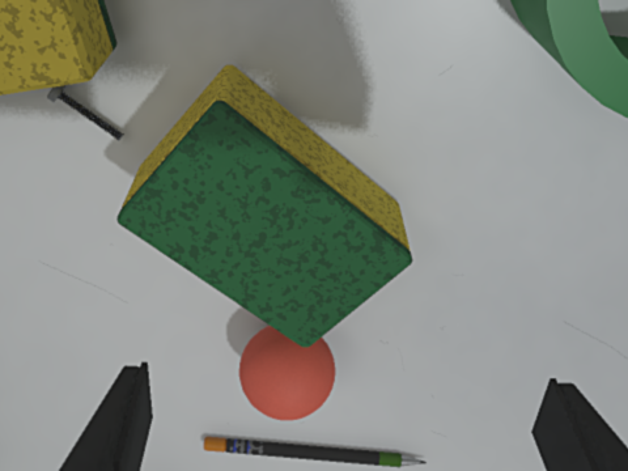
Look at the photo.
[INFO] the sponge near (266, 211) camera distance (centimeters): 22
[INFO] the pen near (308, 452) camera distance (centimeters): 35
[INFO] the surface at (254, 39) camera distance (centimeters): 23
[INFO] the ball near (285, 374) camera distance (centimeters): 27
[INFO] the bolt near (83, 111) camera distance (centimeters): 24
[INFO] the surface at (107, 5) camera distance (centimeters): 22
